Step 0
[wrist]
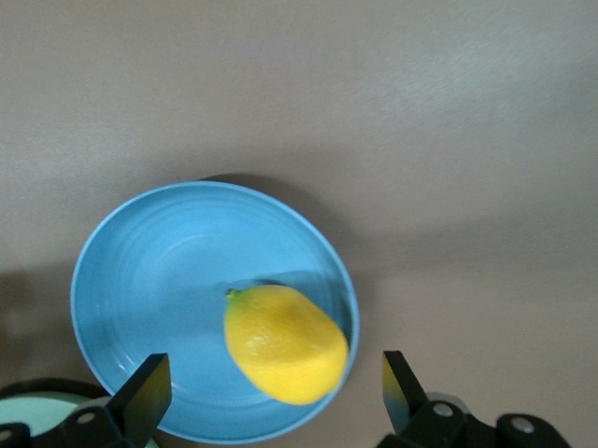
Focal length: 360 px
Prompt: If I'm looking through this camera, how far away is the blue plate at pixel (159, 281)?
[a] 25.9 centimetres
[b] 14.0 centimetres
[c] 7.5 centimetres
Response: [a]

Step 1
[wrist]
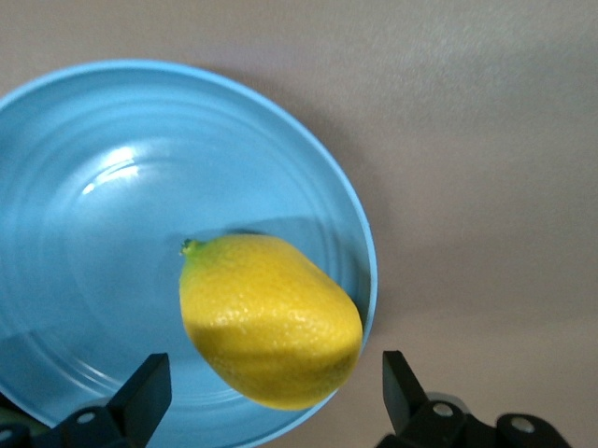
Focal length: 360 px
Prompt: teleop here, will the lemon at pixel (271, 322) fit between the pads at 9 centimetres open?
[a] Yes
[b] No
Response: [a]

